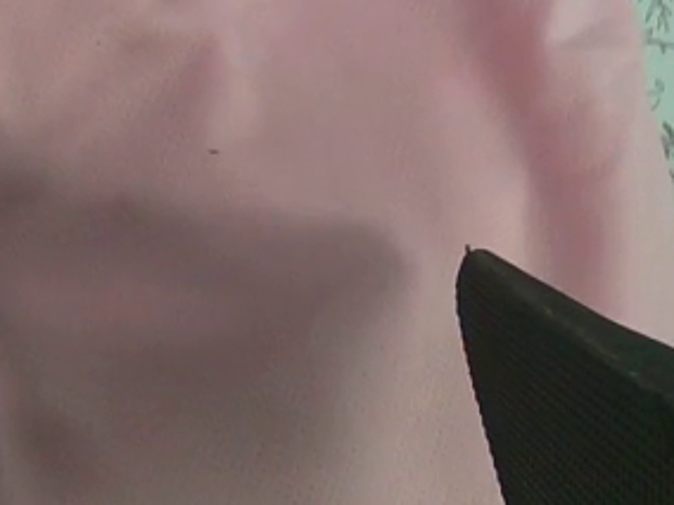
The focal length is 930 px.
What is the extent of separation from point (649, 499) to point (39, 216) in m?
0.101

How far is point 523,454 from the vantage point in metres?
0.124

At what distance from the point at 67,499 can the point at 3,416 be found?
1.6 centimetres

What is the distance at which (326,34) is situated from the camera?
178 millimetres

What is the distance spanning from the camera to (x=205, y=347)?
0.159 m

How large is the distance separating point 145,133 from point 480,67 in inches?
2.81

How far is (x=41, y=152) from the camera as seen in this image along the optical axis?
149mm

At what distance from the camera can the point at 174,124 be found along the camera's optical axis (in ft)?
0.518

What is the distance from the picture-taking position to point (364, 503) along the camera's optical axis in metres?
0.167

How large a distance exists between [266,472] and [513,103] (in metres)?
0.087

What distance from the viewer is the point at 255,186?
0.539ft

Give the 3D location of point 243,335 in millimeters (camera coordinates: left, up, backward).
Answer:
(16, -14, -161)

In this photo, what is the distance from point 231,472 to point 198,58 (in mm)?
71

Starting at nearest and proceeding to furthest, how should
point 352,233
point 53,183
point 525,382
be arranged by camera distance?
point 525,382 < point 53,183 < point 352,233

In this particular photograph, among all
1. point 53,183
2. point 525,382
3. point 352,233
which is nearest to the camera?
point 525,382

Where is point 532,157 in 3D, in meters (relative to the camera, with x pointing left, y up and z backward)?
(-0.039, 0.019, -0.192)

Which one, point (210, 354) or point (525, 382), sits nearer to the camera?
point (525, 382)

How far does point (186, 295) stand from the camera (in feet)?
0.521

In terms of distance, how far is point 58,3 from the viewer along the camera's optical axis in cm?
14.7

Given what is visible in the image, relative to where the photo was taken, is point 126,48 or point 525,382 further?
point 126,48

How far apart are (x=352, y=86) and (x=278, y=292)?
0.043 m

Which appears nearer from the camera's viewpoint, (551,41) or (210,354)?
(210,354)

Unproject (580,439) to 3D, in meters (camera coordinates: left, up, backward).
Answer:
(-0.025, -0.020, -0.105)
